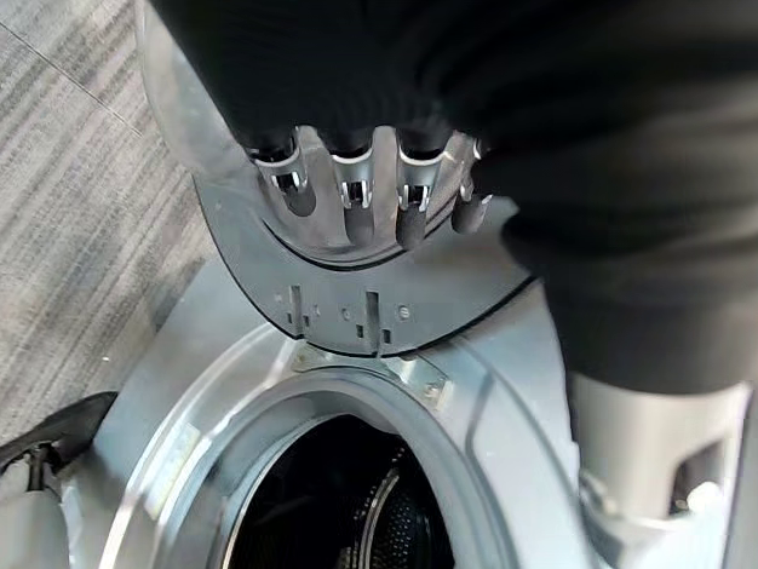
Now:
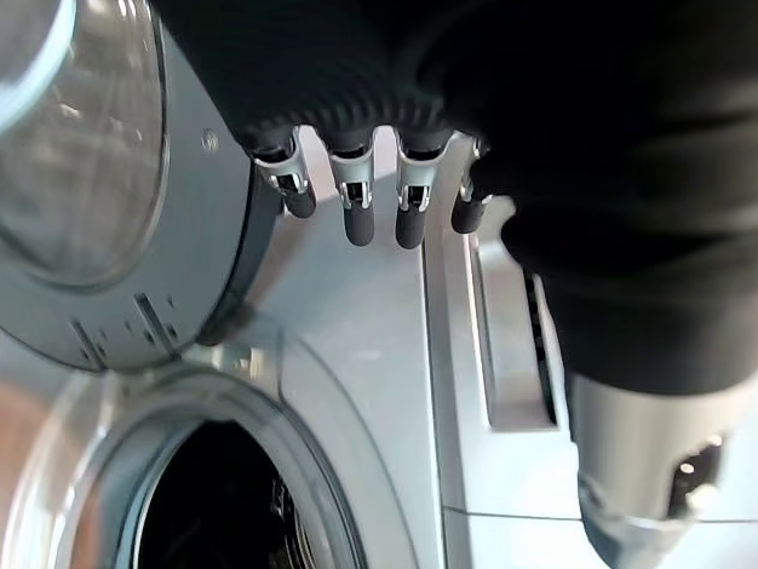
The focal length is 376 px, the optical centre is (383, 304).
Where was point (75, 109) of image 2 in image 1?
hidden
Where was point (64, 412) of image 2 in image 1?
[240, 350]
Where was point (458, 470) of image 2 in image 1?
out of view
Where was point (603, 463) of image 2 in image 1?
on the gripper
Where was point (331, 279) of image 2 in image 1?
hidden
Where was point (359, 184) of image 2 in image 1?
on the gripper
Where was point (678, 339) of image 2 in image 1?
on the gripper
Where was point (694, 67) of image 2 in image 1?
on the gripper
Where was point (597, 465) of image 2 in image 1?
on the gripper
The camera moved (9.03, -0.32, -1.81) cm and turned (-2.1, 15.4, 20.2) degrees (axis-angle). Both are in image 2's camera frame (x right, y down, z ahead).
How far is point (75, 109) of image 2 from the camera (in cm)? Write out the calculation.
Same point in image 1: hidden, so can't triangulate
Depth ≈ 24.7 cm
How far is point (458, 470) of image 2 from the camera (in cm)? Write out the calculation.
Same point in image 1: out of view, so can't triangulate
Depth ≈ 20.7 cm
